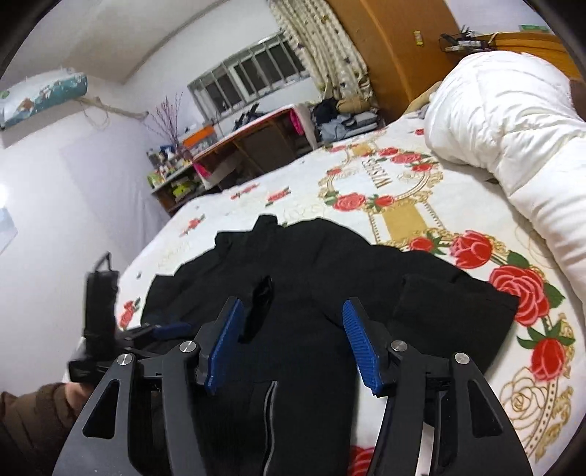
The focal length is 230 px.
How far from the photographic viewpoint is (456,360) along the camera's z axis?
6.0 centimetres

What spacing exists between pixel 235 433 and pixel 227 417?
26 millimetres

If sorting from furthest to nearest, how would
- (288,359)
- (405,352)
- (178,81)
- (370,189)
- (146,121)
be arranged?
(146,121)
(178,81)
(370,189)
(288,359)
(405,352)

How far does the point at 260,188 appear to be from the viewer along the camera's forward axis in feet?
3.435

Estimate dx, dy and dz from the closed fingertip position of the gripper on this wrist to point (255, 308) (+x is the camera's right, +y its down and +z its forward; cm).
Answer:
(-6.3, 7.1, 24.9)

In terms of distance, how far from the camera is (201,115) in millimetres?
1762

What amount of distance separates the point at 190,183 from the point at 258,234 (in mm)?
1678

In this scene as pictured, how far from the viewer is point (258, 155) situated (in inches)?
67.03

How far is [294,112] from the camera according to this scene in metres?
1.084

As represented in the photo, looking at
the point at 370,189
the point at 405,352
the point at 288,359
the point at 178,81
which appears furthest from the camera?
the point at 178,81

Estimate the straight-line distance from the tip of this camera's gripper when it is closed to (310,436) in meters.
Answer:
0.172

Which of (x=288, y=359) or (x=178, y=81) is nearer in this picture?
(x=288, y=359)

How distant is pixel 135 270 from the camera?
85.7 centimetres

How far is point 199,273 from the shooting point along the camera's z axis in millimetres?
549

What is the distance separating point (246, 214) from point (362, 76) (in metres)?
1.474

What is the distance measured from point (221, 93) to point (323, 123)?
1045mm

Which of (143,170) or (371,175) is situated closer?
(371,175)

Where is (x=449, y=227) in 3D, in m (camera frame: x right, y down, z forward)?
(0.304, -0.036, 0.357)

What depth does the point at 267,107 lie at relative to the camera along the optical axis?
5.571ft

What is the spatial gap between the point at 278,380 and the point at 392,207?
0.430 metres

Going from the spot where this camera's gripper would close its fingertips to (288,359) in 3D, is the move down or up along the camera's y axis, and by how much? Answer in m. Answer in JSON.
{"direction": "down", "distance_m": 0.113}

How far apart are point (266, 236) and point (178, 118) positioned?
2040mm

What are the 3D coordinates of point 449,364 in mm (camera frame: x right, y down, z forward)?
(61, 46, 62)

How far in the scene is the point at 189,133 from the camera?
68.11 inches

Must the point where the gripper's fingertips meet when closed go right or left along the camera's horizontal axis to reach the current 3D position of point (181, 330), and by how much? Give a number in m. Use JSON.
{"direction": "left", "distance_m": 0.146}

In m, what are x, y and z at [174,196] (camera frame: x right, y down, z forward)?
(-1.117, -0.473, 1.924)
